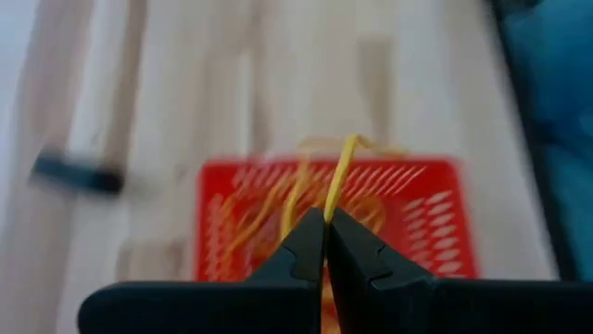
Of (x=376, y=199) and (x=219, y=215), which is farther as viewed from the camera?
(x=376, y=199)

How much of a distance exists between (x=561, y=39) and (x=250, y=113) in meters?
0.487

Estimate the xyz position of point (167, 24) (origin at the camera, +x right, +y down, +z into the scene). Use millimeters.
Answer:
(-111, -123, 252)

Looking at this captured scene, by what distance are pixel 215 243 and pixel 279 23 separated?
196 millimetres

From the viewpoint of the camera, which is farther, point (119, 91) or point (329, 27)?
point (329, 27)

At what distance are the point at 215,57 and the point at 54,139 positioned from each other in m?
0.134

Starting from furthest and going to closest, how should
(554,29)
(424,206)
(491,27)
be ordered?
(554,29)
(491,27)
(424,206)

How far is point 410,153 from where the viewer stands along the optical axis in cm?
24.1

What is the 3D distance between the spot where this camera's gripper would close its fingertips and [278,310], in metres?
0.075

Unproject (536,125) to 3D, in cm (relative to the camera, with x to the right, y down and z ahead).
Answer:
(20.8, -3.8, 25.9)

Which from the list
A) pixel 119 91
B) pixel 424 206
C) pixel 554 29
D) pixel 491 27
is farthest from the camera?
pixel 554 29

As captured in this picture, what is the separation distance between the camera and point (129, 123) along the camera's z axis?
0.225 m

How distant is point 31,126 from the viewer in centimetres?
21.8

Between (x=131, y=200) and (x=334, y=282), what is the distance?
17.9cm

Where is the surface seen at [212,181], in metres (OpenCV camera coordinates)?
(-0.048, 0.006, 0.169)

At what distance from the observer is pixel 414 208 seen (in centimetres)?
21.6

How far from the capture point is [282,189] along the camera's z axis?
0.191 metres

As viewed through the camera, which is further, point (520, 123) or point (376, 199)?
point (520, 123)

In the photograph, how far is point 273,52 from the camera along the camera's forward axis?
0.836 ft

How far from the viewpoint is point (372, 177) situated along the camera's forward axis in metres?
0.193

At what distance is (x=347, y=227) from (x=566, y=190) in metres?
0.471

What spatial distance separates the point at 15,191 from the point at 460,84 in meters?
0.355

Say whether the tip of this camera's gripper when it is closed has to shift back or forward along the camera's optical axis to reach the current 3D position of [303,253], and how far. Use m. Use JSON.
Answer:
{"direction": "back", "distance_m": 0.040}

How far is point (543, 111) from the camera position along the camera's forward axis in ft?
1.502

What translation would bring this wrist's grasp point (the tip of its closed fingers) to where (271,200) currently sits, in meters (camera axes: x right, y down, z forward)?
(-0.029, 0.002, 0.093)

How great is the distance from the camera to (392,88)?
10.08 inches

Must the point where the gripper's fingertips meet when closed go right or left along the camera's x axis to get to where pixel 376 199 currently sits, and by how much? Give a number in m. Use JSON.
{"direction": "right", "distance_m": 0.047}
